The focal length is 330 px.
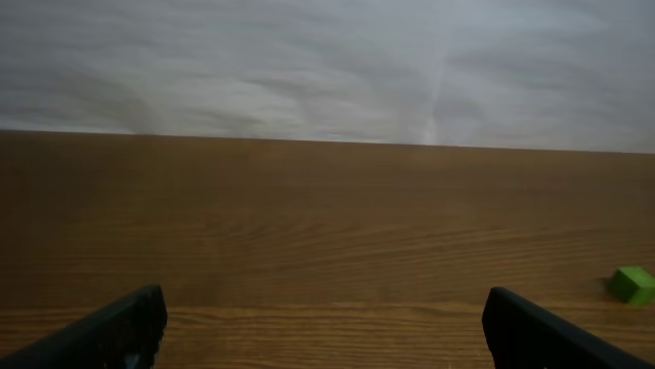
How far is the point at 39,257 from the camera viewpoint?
33.8cm

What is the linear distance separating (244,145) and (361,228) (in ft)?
0.984

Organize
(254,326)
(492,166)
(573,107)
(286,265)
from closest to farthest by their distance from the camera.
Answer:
1. (254,326)
2. (286,265)
3. (492,166)
4. (573,107)

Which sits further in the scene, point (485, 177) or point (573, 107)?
point (573, 107)

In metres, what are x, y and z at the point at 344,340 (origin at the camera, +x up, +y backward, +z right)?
(-0.131, -0.278, 0.020)

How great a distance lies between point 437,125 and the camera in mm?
646

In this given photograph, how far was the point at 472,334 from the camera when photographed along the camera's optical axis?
29.0 centimetres

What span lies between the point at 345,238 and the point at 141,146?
0.407 metres

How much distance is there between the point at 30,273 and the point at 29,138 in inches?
15.01

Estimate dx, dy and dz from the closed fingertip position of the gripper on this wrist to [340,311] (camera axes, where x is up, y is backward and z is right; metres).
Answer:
(-0.079, -0.208, 0.018)

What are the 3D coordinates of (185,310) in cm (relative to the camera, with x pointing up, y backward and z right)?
(-11.1, -29.4, -12.0)

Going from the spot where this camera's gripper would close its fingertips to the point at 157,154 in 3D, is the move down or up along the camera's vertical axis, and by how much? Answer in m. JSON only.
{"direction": "up", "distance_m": 0.088}

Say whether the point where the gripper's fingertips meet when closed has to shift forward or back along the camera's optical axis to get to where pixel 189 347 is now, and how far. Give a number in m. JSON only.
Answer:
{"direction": "forward", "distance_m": 0.169}

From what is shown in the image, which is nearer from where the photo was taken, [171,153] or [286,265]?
[286,265]

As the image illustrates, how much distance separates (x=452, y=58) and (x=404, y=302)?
0.455 meters

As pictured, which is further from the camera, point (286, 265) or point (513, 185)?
point (513, 185)

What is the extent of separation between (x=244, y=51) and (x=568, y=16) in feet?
1.818

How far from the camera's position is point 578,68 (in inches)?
23.76

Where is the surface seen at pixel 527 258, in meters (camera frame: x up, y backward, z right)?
(-0.085, -0.382, 0.240)

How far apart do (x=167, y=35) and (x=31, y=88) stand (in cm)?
26.2

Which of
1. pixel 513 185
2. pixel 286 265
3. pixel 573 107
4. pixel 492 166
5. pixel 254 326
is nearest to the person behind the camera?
pixel 254 326

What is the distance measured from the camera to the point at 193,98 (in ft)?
1.946

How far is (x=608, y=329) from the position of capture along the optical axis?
303mm

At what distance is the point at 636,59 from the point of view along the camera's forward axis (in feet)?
1.976

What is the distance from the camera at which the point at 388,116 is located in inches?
24.85

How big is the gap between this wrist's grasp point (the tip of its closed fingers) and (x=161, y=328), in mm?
48

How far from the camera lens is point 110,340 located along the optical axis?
76mm
